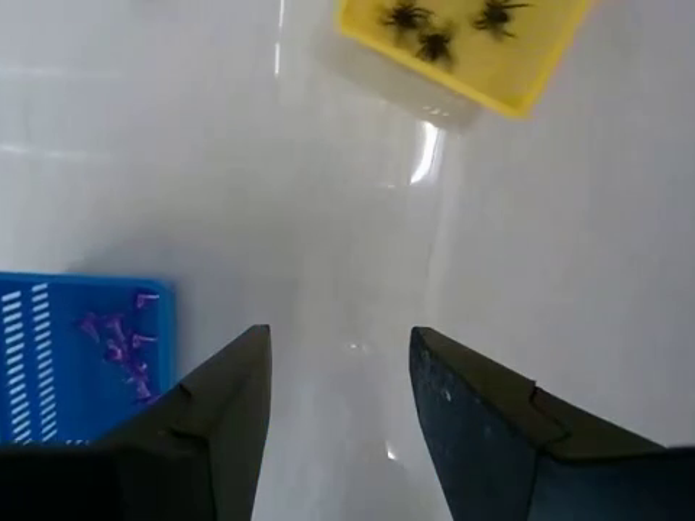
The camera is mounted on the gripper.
**After giving the photo a quarter turn to the left, is the gripper above or below the black spider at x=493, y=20?**
below

**Moving sideways at a steady speed, the black spider would exit the picture quickest by heading which way, right or left?**
right

